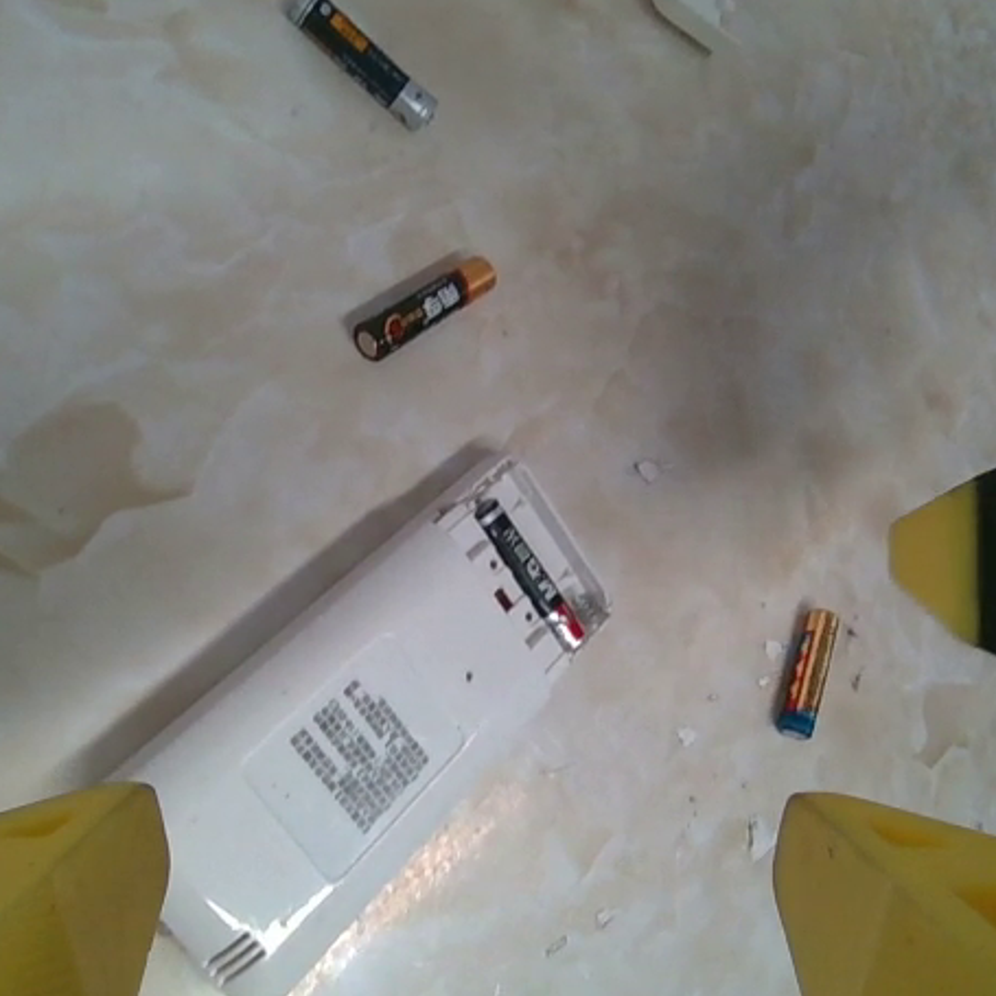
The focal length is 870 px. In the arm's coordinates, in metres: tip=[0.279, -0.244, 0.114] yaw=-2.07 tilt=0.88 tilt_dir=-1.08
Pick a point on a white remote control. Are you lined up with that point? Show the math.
White remote control: at (353, 758)
Where the gripper would land, going straight down: (228, 786)
Error right in the image ≈ 0.025 m
Error up in the image ≈ 0.004 m
Image right, in the arm's axes = (cos(yaw), sin(yaw)) = (cos(-2.07), sin(-2.07)) = (-0.479, -0.878)
Image up, in the arm's axes = (-sin(yaw), cos(yaw)) = (0.878, -0.479)
Move = error right × image right + error up × image up = 0.025 × (-0.479, -0.878) + 0.004 × (0.878, -0.479) = (-0.008, -0.024) m
New position = tip + move = (0.279, -0.244) + (-0.008, -0.024) = (0.271, -0.268) m
Distance to move = √((-0.008)² + (-0.024)²) = 0.025 m
Lined up (within 0.02 m)? 0.025 ≥ 0.02, so no
